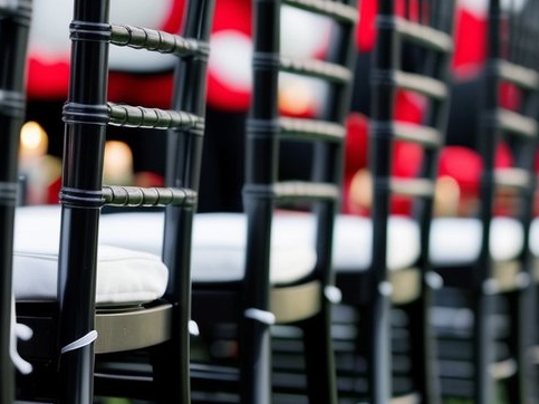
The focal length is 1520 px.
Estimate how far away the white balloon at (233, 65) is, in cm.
427.7
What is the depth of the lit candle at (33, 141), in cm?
208.6
